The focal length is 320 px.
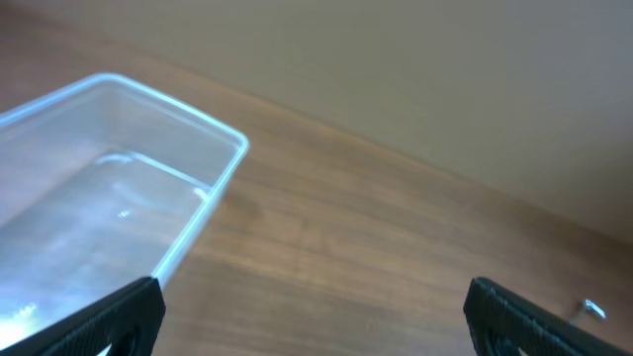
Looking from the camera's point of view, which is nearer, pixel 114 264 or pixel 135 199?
pixel 114 264

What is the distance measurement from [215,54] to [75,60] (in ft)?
0.715

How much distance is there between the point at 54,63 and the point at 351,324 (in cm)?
56.9

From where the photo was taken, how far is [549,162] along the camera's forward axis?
2.321 ft

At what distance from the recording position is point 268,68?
1.980 feet

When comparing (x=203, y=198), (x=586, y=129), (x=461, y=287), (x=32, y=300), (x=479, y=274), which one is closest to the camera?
(x=32, y=300)

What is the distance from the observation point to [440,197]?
25.53 inches

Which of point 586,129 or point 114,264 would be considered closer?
point 114,264

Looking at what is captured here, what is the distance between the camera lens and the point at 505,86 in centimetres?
59.8

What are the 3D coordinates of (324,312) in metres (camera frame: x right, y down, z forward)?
(0.009, 0.153, 0.367)

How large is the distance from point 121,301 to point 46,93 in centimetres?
50.6

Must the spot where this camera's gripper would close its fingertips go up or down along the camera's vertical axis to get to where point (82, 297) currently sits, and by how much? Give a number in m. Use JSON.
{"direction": "down", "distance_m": 0.072}

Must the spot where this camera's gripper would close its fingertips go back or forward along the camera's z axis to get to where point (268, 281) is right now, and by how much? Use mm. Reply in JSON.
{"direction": "forward", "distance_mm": 272}

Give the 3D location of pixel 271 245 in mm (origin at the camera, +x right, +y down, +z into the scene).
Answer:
(-58, 83, 403)

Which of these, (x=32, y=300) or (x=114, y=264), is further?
(x=114, y=264)

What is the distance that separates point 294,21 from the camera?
54.5cm

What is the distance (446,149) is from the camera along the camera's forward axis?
0.702 metres

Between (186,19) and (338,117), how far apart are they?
0.329 meters

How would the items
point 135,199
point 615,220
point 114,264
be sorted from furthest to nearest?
point 615,220, point 135,199, point 114,264

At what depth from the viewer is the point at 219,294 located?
335 mm

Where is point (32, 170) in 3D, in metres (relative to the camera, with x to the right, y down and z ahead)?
(-0.314, -0.009, 0.349)

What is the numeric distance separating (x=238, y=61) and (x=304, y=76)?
12.4 cm

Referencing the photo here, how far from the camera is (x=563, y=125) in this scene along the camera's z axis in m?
0.644

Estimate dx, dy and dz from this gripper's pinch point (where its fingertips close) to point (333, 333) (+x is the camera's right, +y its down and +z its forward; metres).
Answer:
(0.019, 0.137, 0.258)

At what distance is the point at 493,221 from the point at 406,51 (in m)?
0.388

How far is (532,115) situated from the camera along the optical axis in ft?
2.078

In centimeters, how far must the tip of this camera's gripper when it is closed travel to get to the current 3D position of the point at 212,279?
28.2
